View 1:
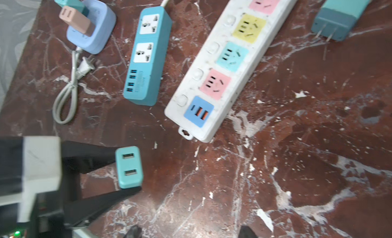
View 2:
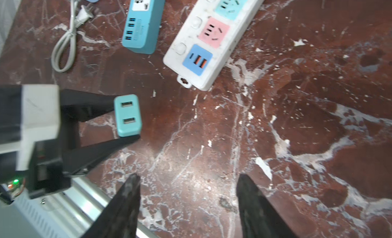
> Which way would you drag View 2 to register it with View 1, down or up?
down
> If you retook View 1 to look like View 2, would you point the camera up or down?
down
